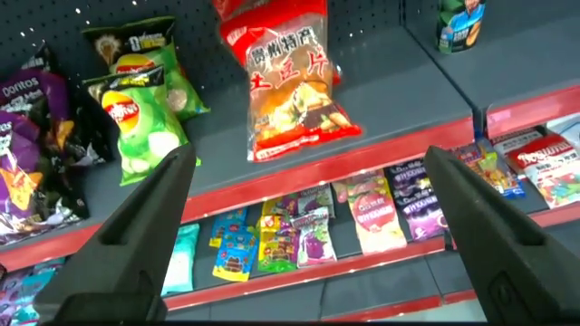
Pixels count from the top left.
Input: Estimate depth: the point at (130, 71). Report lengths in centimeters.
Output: 54.7 centimeters
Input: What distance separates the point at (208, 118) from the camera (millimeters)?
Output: 624 millimeters
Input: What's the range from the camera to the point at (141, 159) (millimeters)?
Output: 538 millimeters
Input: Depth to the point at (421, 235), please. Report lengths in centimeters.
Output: 75.0 centimeters
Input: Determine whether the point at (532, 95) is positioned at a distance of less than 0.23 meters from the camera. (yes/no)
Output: no
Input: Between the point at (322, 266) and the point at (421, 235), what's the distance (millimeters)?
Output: 263 millimeters
